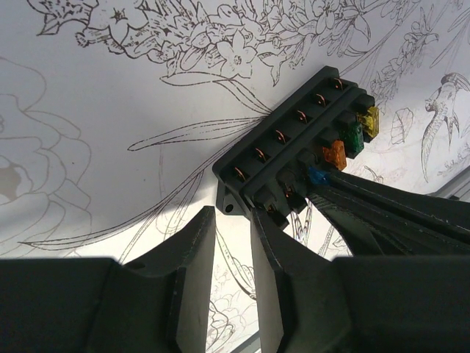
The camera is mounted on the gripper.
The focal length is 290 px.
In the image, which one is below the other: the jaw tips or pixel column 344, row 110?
the jaw tips
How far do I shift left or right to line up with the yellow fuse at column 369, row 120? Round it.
8 cm to the right
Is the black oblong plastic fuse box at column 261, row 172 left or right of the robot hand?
right
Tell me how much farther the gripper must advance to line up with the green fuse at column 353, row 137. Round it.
4 cm
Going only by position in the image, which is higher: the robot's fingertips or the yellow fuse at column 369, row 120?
the yellow fuse at column 369, row 120
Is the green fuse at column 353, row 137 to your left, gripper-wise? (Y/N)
N
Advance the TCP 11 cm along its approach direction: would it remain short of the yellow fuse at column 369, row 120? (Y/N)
N
